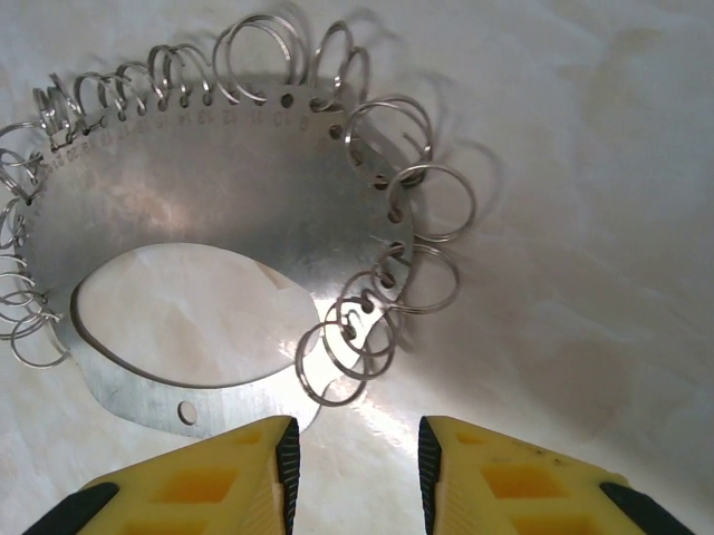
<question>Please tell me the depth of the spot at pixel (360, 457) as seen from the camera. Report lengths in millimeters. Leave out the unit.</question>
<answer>132</answer>
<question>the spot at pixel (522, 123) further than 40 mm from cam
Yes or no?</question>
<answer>Yes</answer>
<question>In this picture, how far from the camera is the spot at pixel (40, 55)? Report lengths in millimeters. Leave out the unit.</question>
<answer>177</answer>
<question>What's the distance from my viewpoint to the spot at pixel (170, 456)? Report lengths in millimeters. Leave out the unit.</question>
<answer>73</answer>
